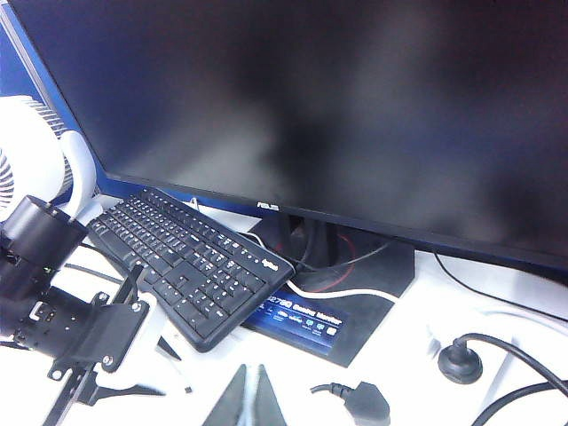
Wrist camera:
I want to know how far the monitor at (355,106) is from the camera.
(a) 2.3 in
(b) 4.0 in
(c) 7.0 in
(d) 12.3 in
d
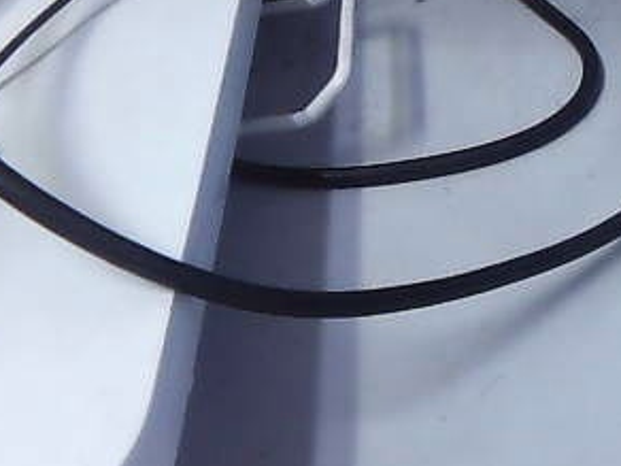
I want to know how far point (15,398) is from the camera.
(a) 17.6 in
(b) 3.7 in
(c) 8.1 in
c
